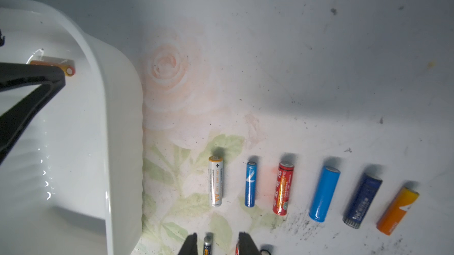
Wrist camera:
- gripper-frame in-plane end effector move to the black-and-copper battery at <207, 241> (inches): left by 0.3 / down by 3.9
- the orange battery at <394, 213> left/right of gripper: right
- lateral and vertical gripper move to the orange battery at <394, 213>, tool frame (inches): right by 6.4 / down by 1.3
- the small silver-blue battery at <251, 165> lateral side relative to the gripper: right
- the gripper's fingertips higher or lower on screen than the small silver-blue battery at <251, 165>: lower
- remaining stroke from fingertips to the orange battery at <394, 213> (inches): 2.0
